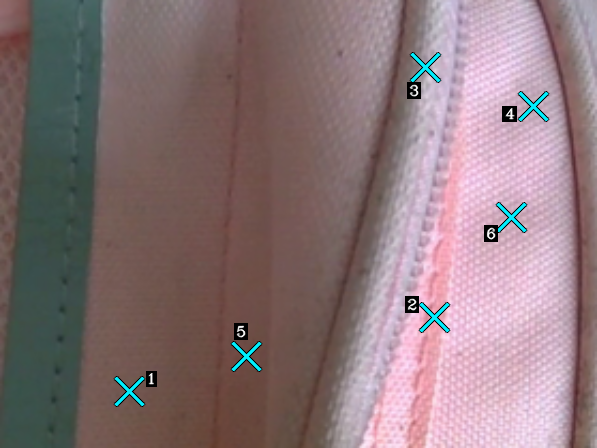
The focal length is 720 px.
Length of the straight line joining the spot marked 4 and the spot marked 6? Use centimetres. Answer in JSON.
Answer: {"result_cm": 1.7}
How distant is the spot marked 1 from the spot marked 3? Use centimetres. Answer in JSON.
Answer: {"result_cm": 5.8}
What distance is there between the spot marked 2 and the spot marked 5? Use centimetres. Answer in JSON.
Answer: {"result_cm": 2.6}
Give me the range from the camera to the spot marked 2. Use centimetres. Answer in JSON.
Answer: {"result_cm": 9.9}
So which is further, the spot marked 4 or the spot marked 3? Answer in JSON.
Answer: {"result": "spot marked 4"}
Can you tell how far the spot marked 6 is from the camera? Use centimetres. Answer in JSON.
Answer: {"result_cm": 10.6}
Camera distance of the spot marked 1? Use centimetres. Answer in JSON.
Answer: {"result_cm": 9.8}
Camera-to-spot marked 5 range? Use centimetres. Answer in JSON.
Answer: {"result_cm": 9.6}
